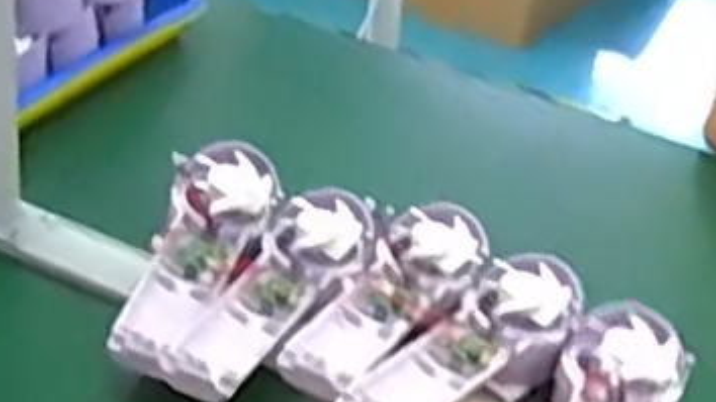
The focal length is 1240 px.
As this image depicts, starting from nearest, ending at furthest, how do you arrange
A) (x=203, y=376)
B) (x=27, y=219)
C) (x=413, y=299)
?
(x=203, y=376)
(x=413, y=299)
(x=27, y=219)

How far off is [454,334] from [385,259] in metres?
0.07

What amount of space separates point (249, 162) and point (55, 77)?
20.5cm

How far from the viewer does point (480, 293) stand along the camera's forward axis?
690mm

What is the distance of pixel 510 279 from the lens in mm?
683

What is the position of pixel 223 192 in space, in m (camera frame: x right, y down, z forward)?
(-0.078, -0.005, 0.719)

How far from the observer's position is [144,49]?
0.97 metres

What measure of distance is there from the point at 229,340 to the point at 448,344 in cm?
11.4

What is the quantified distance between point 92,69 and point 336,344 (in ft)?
1.20

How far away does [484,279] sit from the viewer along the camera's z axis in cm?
69.5

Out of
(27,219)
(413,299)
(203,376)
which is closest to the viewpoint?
(203,376)

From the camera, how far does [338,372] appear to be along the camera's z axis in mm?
610

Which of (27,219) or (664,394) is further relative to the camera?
(27,219)

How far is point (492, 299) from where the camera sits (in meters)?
0.68

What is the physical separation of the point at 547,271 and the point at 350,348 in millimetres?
127

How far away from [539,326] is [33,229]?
31.0cm

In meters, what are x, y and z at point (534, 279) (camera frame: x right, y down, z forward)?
(0.097, 0.044, 0.684)

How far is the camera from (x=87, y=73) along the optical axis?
2.948ft

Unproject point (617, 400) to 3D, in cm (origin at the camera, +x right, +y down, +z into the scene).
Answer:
(13.1, 10.1, 62.3)

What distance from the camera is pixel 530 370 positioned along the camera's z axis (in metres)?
0.67

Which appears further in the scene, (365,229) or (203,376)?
(365,229)

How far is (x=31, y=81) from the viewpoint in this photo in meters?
0.84

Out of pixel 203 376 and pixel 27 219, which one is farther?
pixel 27 219
